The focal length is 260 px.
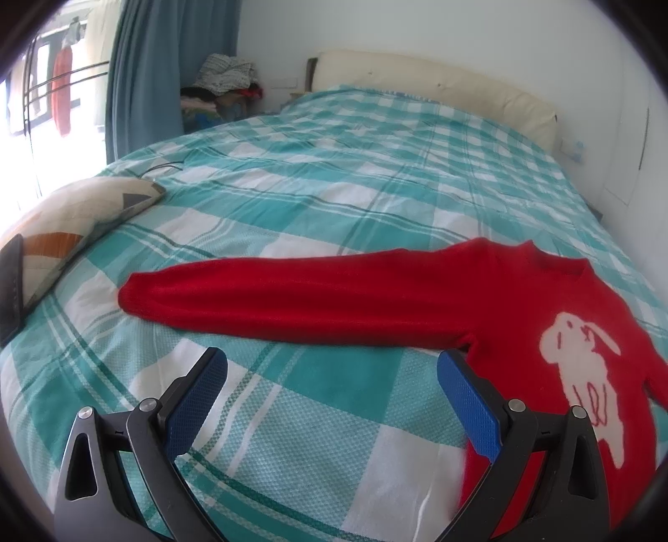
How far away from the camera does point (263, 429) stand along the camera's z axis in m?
0.139

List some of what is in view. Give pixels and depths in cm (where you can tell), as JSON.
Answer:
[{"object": "patterned cushion", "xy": [79, 217]}, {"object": "bed", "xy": [334, 175], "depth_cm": 46.2}, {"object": "blue curtain", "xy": [146, 71]}]

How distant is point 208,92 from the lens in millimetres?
1418

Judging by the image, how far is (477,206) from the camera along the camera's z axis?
0.426 meters

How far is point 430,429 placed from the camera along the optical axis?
5.67 inches

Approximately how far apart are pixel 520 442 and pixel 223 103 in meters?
2.226

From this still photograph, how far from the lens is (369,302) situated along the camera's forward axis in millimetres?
226

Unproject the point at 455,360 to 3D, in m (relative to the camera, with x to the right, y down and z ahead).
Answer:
(0.053, 0.036, 0.096)

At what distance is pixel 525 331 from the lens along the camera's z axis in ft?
0.678

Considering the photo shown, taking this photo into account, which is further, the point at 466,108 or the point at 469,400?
the point at 466,108

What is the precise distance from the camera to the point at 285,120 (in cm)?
111.1

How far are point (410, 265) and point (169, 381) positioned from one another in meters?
0.249

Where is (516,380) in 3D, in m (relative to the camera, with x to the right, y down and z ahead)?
(0.160, 0.089, 0.166)

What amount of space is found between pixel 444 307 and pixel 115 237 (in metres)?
0.449

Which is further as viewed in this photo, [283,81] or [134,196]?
[283,81]

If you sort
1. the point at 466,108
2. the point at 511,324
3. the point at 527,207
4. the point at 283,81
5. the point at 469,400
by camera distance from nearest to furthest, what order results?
1. the point at 469,400
2. the point at 511,324
3. the point at 527,207
4. the point at 466,108
5. the point at 283,81

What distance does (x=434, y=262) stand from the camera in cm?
27.0

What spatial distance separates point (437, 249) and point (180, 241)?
1.063 ft
